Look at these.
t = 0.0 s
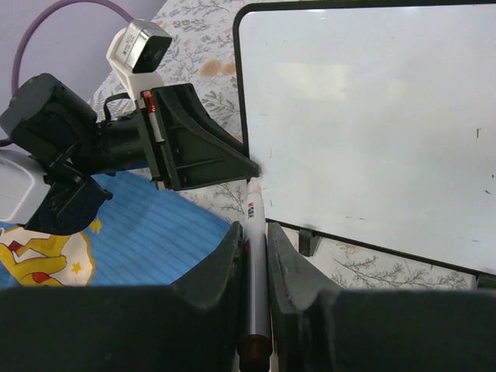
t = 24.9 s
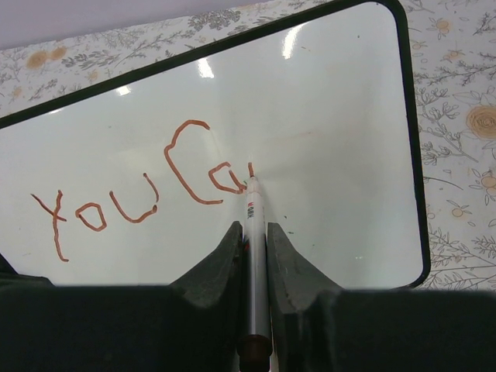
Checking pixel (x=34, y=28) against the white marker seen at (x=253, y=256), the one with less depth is the white marker seen at (x=253, y=256).
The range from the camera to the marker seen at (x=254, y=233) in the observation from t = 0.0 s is 5.4 inches.
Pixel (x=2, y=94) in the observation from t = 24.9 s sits 21.6 inches from the camera.
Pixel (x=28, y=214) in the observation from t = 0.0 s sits 12.9 inches from the camera.
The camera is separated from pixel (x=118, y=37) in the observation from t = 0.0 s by 12.3 inches.
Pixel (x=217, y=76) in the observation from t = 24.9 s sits 7.2 inches from the camera.
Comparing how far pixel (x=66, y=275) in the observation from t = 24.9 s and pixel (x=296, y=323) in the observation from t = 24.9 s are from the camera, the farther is pixel (x=66, y=275) in the observation from t = 24.9 s.
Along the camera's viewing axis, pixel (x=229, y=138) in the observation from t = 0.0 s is 13.5 inches out.
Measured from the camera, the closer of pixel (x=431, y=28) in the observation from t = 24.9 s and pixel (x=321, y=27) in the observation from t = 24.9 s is pixel (x=321, y=27) in the observation from t = 24.9 s.
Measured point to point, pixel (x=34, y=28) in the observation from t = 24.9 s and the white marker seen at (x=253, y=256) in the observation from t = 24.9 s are 25.3 inches apart.
